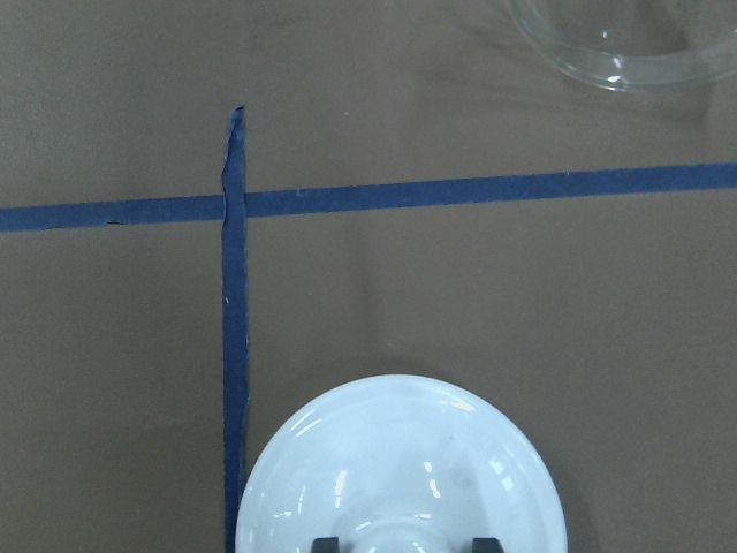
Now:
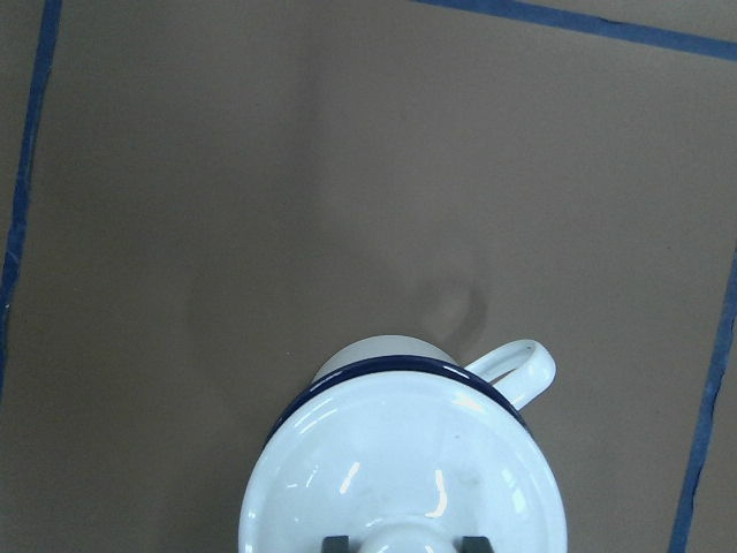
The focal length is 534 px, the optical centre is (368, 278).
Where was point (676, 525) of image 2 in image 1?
out of view
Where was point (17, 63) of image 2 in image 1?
[196, 404]
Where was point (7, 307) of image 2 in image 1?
out of view
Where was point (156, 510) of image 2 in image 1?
out of view
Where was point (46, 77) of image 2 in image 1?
[242, 415]
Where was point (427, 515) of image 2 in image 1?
moved
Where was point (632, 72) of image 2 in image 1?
out of view
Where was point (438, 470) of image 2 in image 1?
moved
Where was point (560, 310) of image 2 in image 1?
out of view
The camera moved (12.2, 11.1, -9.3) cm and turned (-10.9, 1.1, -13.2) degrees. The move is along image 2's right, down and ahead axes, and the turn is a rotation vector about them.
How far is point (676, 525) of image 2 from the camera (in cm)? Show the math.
Match in image 1: out of view, so can't triangulate
Depth ~ 30.3 cm
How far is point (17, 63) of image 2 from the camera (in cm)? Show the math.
Match in image 1: (196, 404)
Lens distortion: small
Corrected for the turn = (196, 404) rotated by (10.9, -1.1, 13.2) degrees = (176, 259)
Shift in y = 259 - 63 = 196 px
Pixels from centre = 259 - 278 = -19 px
Depth = (focal length * move down - pixels from centre * move ahead) / shift = (534 * 11.1 - (-19) * (-9.3)) / 196 = (5927.4 - 176.7) / 196 = 5750.7 / 196 = 29.3 cm
